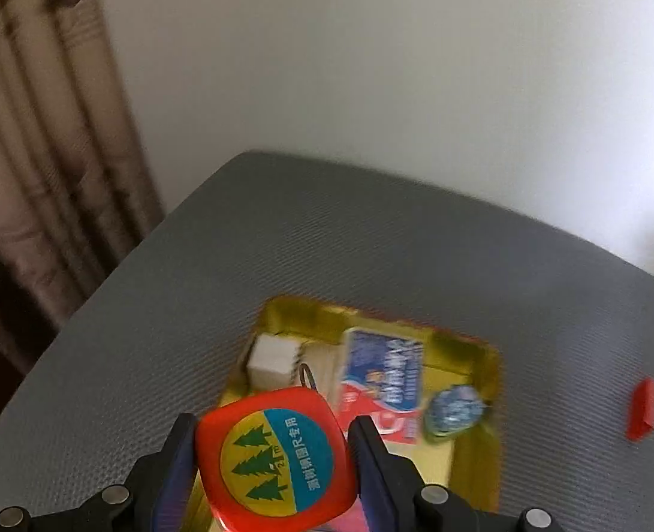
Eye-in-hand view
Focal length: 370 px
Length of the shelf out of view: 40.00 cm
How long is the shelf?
The shelf is 40.00 cm long.

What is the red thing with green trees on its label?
It is a tape measure.

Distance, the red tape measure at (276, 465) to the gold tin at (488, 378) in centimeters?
20.7

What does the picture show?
A robot gripper is at a red tape measure above a gold tray of small items on a grey textured surface, with a pale wall and a curtain behind.

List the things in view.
I can see a gripper, a red tape measure, a gold tray, a white block, a blue and red packet, a shiny blue object, a small red object, a grey surface, a wall and a curtain.

